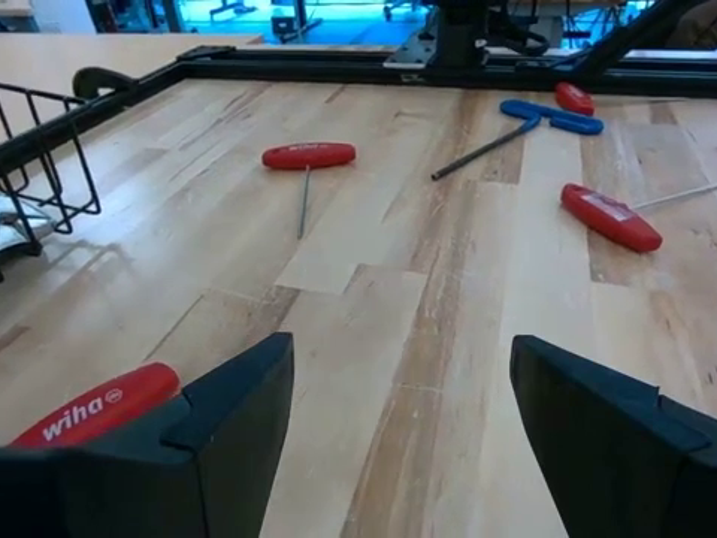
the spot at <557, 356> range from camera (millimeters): 91
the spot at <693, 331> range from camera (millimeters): 240
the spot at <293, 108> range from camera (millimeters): 539
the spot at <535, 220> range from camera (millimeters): 329
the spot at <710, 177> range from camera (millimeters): 363
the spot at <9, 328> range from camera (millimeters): 275
